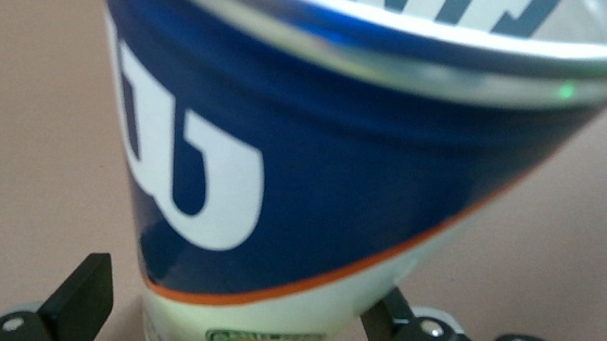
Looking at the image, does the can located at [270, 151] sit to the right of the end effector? yes
